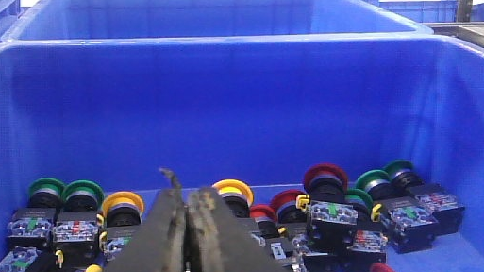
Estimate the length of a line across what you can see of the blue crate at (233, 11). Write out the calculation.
Real size ≈ 41.9 cm
Edges: (24, 14), (385, 12)
Size in pixels = √((385 - 24)² + (14 - 12)²) = 361 px
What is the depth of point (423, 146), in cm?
46.6
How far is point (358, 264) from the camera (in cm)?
36.9
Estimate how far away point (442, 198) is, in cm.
41.9
